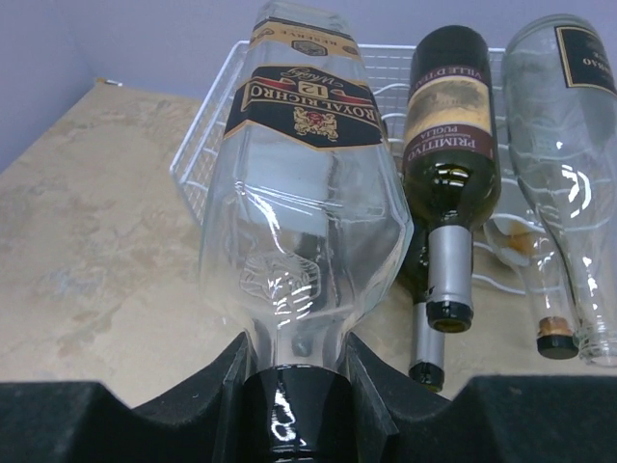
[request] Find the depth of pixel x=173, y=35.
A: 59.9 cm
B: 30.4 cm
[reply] A: 59.9 cm
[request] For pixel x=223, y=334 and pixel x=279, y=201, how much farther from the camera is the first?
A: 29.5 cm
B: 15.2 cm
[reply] A: 29.5 cm
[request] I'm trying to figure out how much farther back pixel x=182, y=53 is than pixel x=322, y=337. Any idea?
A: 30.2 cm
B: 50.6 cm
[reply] B: 50.6 cm
